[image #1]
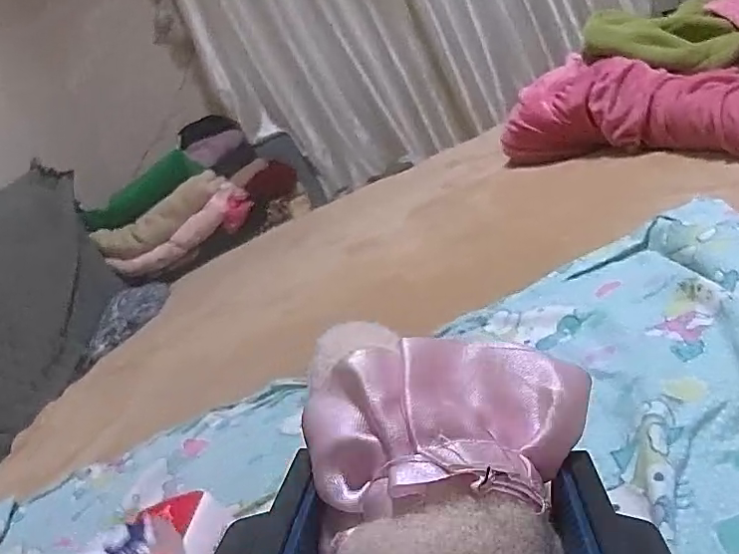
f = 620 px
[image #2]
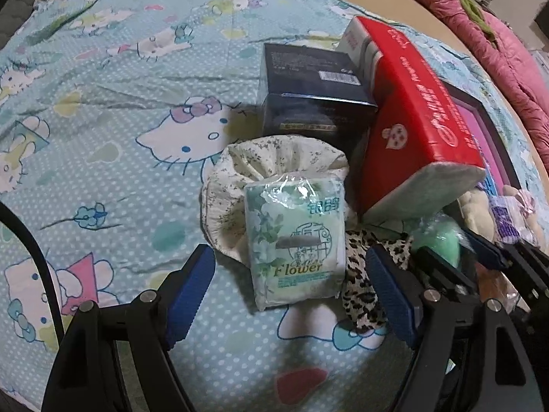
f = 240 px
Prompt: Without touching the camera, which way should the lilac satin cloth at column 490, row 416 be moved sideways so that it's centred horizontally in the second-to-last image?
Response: Left

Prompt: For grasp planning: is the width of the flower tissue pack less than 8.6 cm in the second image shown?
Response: Yes

